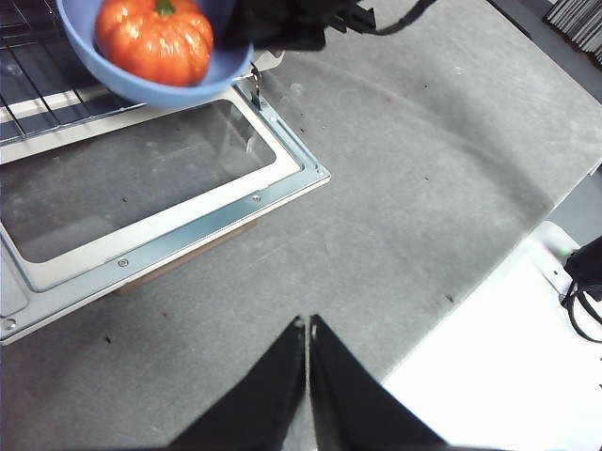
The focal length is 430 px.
Input: In image space from the wrist cam, does the gripper go up or down toward the bowl at x=229, y=63? Tell me briefly.
Output: Shift up, then it points at the bowl at x=229, y=63.
Input: How far to the left or right of where the gripper is pointing is the bowl at x=229, y=63? Tell me briefly.
Output: Maybe 65 mm left.
Input: By how much should the gripper move forward to bring its tips level with the bowl at x=229, y=63? Tell me briefly.
Output: Roughly 267 mm ahead of the tips.
